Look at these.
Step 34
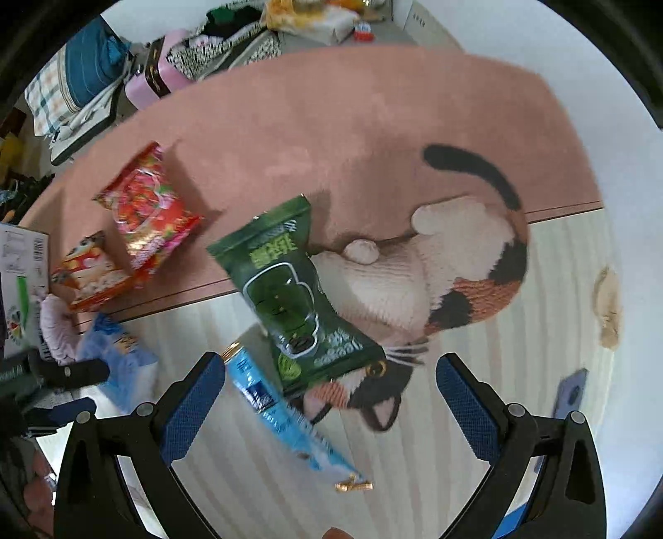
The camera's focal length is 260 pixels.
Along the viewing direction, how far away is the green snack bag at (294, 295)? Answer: 16.5 cm.
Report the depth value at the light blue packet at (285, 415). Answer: 18.6 cm.
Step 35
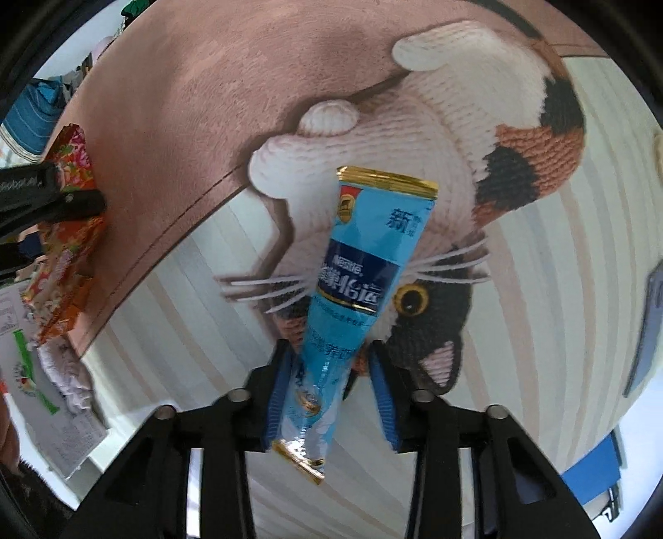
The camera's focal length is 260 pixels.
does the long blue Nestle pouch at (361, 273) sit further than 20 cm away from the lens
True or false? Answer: False.
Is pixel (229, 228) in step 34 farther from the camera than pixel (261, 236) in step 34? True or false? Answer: True.
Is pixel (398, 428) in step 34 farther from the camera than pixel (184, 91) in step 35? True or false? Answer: True.
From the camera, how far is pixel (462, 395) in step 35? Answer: 13.2 cm.
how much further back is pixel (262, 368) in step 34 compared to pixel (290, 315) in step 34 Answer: 3.3 cm.
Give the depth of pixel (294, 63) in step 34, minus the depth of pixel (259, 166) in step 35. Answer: 8.7 cm.
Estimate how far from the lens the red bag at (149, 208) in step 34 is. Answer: 16.8 cm.
